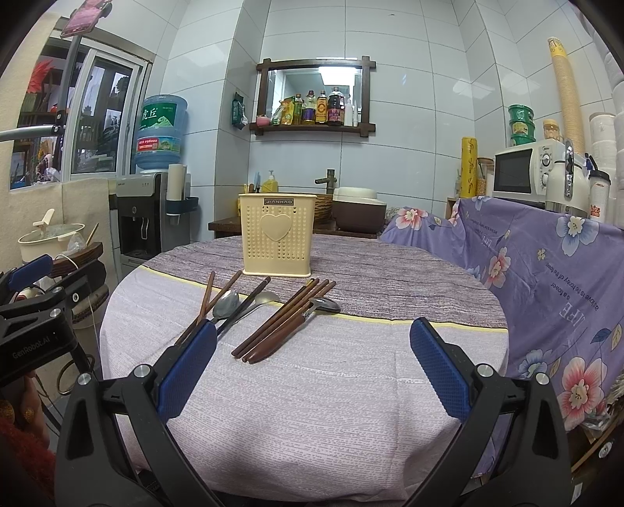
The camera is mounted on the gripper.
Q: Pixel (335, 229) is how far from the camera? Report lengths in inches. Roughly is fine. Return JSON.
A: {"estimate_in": 41}
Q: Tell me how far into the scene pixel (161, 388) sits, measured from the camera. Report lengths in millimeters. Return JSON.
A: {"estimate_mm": 56}
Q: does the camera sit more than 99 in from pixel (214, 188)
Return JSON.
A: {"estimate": false}
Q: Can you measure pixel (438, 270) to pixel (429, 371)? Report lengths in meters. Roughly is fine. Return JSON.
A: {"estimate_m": 0.50}
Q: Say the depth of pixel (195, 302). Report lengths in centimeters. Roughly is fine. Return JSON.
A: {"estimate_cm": 33}
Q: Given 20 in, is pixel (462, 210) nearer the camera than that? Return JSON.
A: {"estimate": false}
